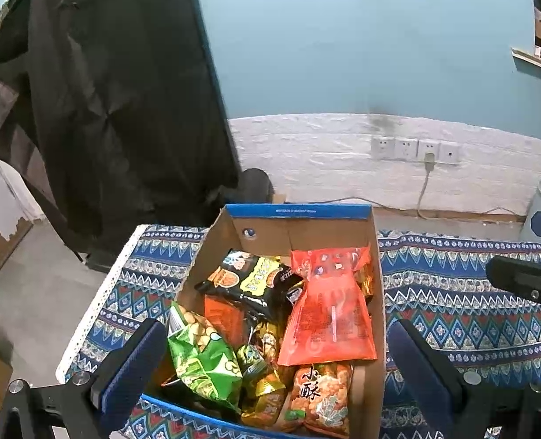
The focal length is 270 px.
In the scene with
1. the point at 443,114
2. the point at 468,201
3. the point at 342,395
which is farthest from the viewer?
the point at 468,201

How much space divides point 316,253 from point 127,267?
0.398m

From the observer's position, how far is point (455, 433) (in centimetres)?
4.0

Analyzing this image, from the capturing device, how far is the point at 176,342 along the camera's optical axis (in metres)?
0.237

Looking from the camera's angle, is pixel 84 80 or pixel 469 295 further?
pixel 84 80

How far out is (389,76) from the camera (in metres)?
0.707

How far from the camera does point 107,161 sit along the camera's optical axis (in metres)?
0.519

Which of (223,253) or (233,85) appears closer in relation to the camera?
(223,253)

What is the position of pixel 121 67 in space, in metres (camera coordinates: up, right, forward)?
(0.343, -0.326, 0.463)

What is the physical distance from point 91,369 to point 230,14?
99.1 centimetres

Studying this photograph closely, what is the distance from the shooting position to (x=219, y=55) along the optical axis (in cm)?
78.6

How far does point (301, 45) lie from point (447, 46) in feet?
1.526

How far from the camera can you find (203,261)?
35.9cm

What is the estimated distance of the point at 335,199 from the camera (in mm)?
1070

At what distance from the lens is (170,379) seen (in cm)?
25.3

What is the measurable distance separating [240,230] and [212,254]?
0.280 feet

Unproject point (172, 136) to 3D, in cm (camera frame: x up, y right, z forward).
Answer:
(22.5, -25.8, 66.4)

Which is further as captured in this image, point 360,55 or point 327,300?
point 360,55

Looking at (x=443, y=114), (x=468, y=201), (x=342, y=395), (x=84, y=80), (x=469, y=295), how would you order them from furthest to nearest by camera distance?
(x=468, y=201), (x=443, y=114), (x=84, y=80), (x=469, y=295), (x=342, y=395)

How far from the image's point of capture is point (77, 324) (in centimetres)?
88.5

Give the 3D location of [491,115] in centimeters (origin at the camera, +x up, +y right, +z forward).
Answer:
(38.4, 75.7, 65.0)

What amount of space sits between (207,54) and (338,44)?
418 mm

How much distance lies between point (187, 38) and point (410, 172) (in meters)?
0.880
